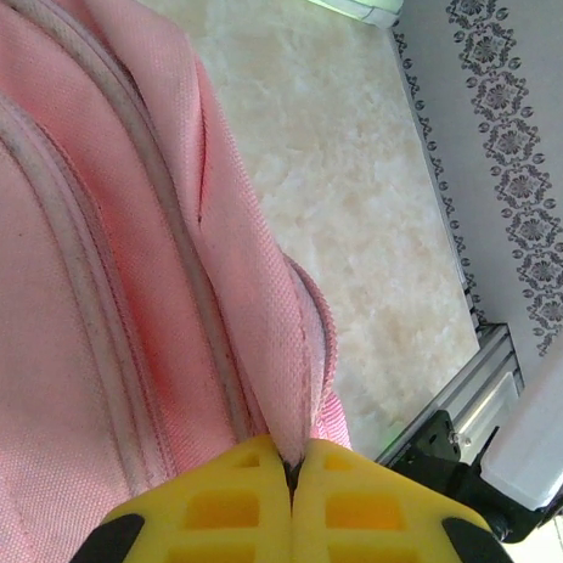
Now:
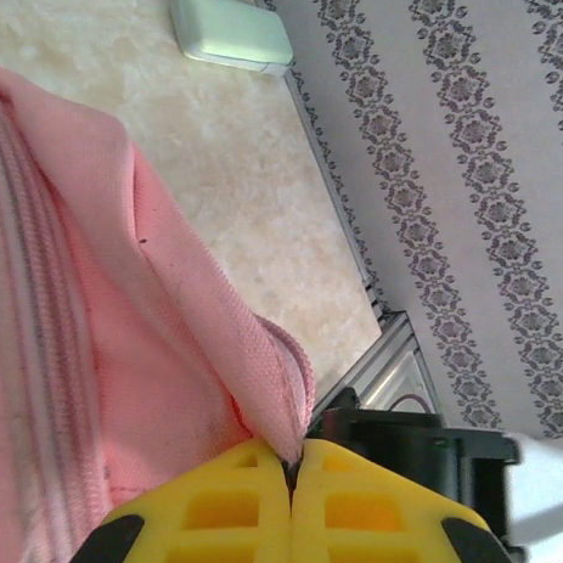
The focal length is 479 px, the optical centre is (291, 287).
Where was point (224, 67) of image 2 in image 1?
[323, 10]
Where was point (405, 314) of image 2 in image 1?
[506, 327]
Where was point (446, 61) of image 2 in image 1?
out of view
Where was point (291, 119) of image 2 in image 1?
[394, 83]
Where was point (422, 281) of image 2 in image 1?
[533, 289]
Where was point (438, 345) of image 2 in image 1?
[543, 367]
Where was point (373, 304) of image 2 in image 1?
[471, 313]
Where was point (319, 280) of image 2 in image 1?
[415, 277]
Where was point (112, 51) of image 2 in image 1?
out of view
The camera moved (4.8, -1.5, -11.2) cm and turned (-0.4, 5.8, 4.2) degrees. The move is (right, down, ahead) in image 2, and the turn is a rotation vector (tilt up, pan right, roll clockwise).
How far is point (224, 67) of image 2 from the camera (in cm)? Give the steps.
In image 1: (323, 10)
Lens distortion: small
Without the rotation = (323, 10) rotated by (0.4, -5.8, -4.2) degrees = (254, 6)
Shift in y = 6 − 67 = -61 px
Pixels from centre = 6 − 287 = -281 px
Depth = (focal length × move down − pixels from centre × move ahead) ÷ shift = (479 × (-1.5) − (-281) × (-11.2)) ÷ (-61) = (-718.5 − 3147.2) ÷ (-61) = -3865.7 ÷ (-61) = 63.4 cm
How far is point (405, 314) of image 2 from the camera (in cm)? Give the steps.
In image 1: (506, 327)
Lens distortion: small
Without the rotation = (506, 327) rotated by (0.4, -5.8, -4.2) degrees = (452, 309)
Shift in x = 452 − 405 = 47 px
Pixels from centre = 452 − 291 = 161 px
Depth = (focal length × move right − pixels from centre × move ahead) ÷ shift = (479 × 4.8 − 161 × (-11.2)) ÷ 47 = (2299.2 − (-1803.2)) ÷ 47 = 4102.4 ÷ 47 = 87.3 cm
